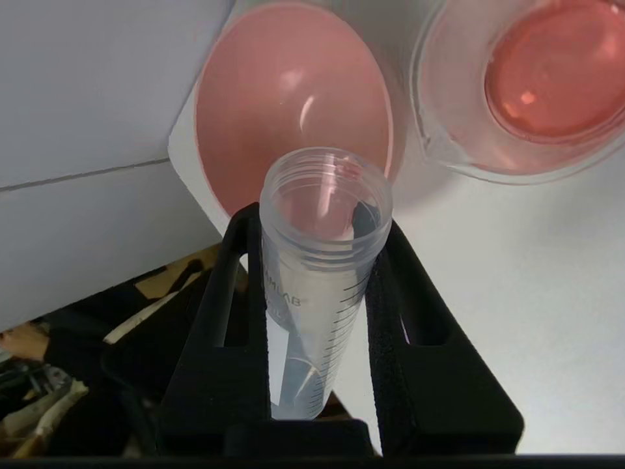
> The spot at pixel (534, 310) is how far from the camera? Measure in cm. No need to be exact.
28 centimeters
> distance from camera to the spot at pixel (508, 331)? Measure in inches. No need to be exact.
11 inches
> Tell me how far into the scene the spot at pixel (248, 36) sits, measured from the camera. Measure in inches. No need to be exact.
10 inches
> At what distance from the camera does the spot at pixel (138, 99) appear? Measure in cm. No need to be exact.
35 centimeters
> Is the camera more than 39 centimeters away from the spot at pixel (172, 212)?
Yes
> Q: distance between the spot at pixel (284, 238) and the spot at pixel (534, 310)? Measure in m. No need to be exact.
0.23 meters
